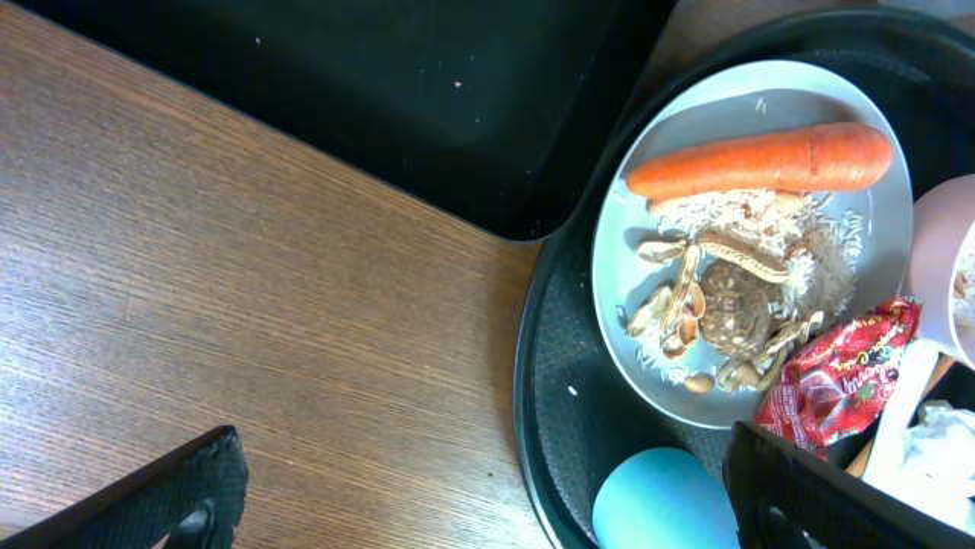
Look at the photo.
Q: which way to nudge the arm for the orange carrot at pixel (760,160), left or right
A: right
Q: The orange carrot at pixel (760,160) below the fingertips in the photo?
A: no
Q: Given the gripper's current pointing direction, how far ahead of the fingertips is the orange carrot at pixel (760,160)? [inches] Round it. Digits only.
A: 6
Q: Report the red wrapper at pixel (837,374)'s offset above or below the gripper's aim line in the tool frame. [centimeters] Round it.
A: 9 down
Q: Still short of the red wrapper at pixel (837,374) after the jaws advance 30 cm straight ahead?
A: no
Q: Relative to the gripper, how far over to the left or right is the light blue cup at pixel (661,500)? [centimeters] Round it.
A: 9 right
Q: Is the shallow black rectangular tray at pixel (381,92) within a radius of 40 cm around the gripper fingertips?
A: yes
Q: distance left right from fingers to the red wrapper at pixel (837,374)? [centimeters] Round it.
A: 18 right
